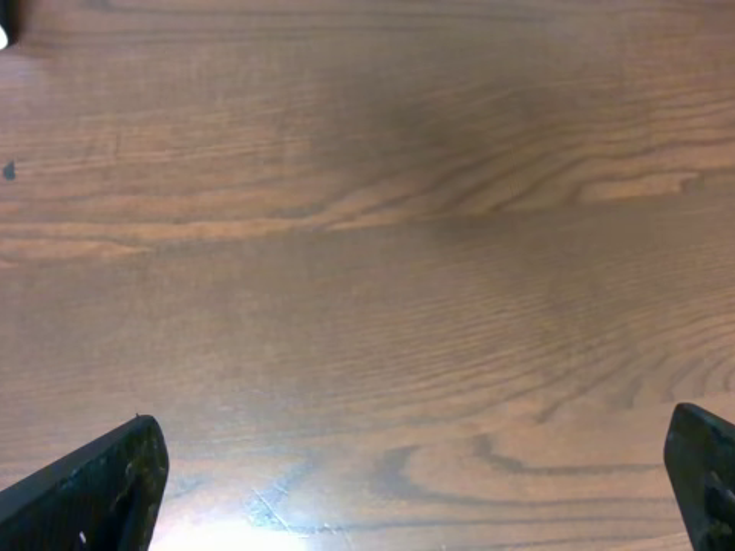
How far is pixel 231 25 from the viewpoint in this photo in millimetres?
461

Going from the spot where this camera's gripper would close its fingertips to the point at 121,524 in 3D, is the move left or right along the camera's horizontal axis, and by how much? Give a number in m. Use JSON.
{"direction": "left", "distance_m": 0.049}

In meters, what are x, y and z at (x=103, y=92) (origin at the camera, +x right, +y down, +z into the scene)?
(-0.227, -0.158, 0.444)

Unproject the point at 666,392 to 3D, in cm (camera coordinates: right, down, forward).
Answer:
(24.5, 9.6, 38.6)

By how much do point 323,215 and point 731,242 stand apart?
360 millimetres

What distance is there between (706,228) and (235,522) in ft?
1.50

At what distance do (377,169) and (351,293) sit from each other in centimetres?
11.1

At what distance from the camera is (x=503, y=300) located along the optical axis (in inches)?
15.85

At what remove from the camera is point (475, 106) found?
44.3 cm

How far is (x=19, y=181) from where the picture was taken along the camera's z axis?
0.42 meters

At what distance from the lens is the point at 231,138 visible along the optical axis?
435 millimetres

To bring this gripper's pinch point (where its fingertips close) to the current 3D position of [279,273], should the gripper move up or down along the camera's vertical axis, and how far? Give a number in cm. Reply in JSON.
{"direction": "up", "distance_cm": 3.6}

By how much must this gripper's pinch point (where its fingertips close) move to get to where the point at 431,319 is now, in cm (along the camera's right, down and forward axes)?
(4.5, 0.1, 30.5)

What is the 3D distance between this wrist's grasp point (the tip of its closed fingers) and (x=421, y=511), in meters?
0.31

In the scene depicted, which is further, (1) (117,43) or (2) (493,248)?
(1) (117,43)

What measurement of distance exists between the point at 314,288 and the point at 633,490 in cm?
29.6

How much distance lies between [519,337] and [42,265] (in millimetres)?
384

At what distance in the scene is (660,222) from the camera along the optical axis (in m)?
0.42

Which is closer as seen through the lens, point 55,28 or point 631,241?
point 631,241

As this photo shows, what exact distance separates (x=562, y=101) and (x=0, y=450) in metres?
0.53

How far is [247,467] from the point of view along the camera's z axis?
0.38 m

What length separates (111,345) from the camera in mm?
395

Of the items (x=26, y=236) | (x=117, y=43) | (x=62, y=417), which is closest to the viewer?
(x=62, y=417)

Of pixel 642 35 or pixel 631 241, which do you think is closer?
pixel 631 241

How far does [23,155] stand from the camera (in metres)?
0.43

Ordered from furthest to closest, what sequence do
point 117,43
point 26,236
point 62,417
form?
point 117,43 → point 26,236 → point 62,417

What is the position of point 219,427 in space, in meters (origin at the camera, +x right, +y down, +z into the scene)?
(-0.109, 0.114, 0.381)
